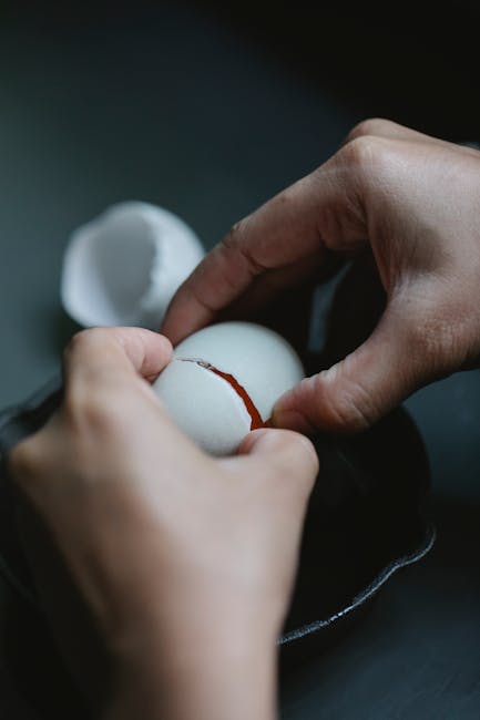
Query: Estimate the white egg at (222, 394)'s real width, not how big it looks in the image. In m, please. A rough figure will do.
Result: 0.05m
